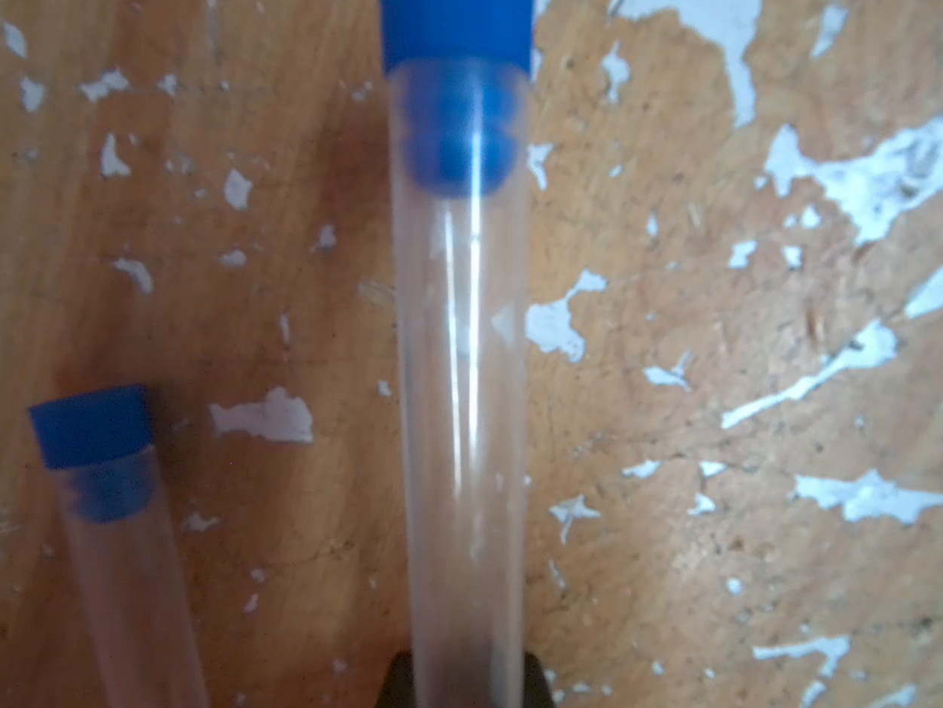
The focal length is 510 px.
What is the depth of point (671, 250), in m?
0.081
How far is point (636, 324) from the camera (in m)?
0.083
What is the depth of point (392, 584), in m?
0.095
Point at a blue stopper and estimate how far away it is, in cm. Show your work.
Pixel: (91, 427)
Opposite edges: (85, 393), (116, 519)
Apparent span = √((116 − 85)² + (519 − 393)²) = 130 px
Physical span ≈ 2.1 cm
Distance = focal length × physical span ÷ apparent span = 510 × 2.1 ÷ 130 = 8.2 cm
